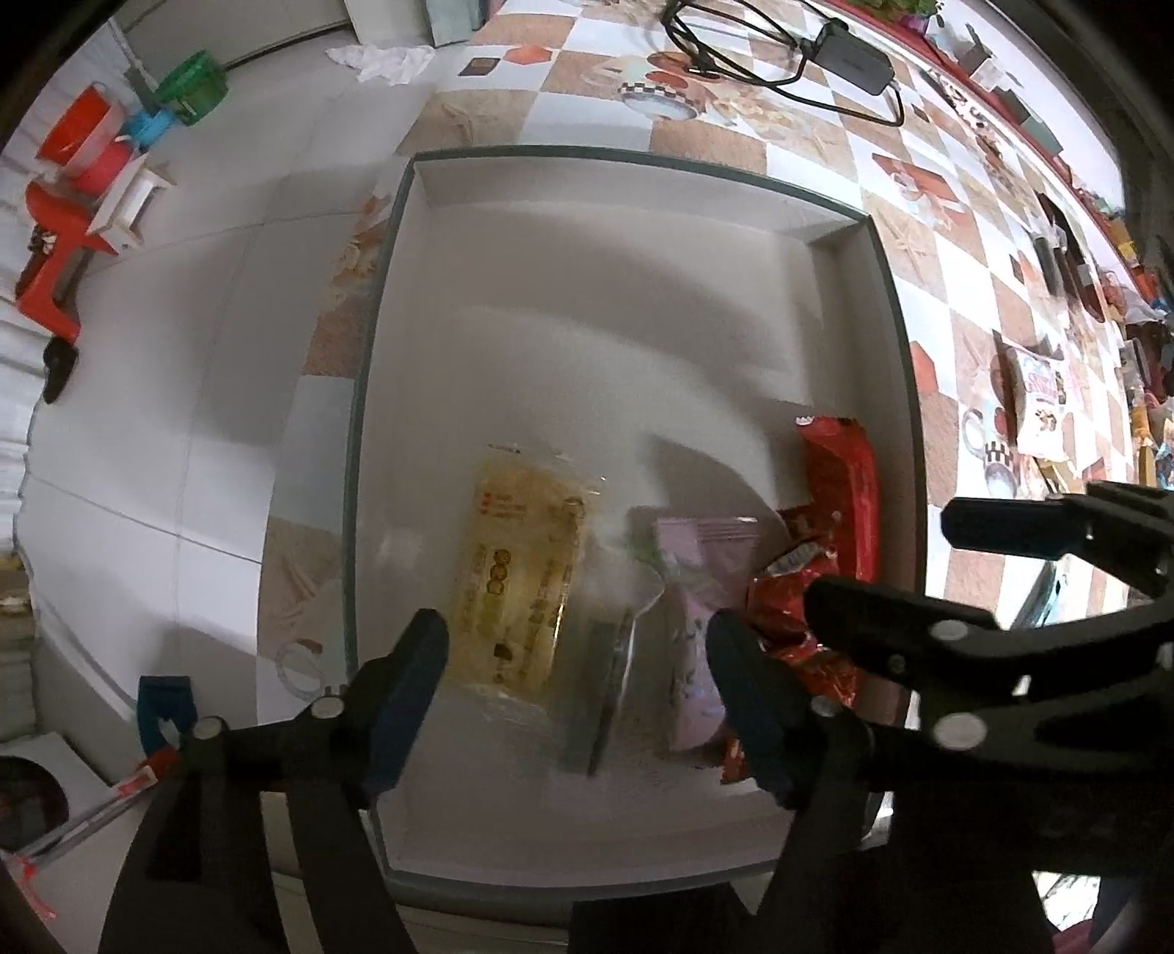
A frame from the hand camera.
**Question:** Quick one: is the yellow packet at (519, 555) under 1.9cm wide?
**Answer:** no

**Question:** Give me a length estimate for the yellow packet at (519, 555). Report lengths in cm.
**Answer:** 8.0cm

**Question:** how far away is the lilac packet at (706, 558) from the camera in this shot
Report lengths in cm.
**Answer:** 15.9cm

